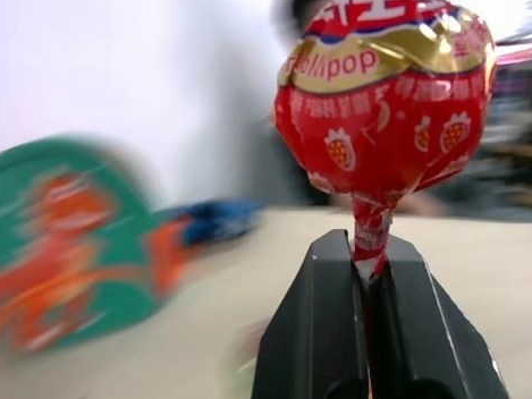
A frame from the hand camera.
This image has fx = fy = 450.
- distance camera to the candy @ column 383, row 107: 7cm
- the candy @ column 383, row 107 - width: 3cm
